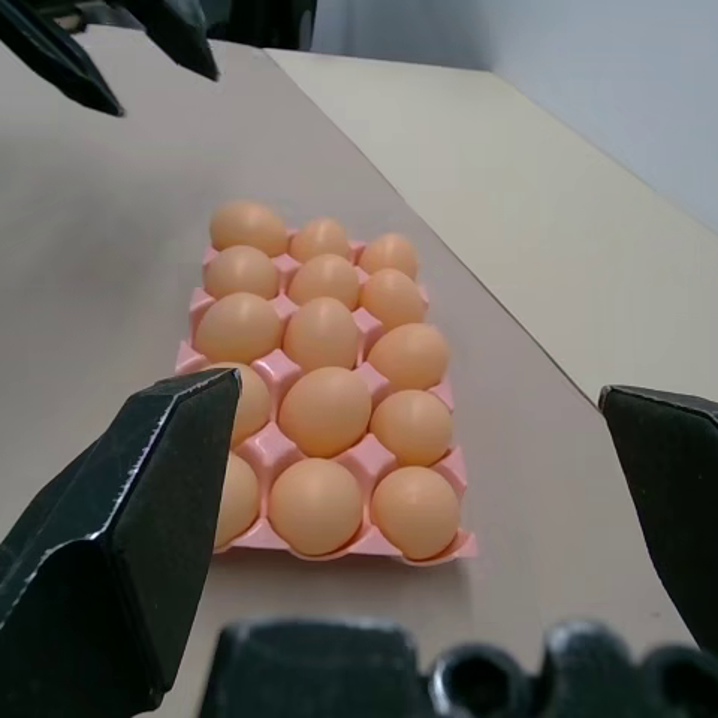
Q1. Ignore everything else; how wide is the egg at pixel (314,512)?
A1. 3.6cm

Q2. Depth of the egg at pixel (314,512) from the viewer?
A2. 23.1cm

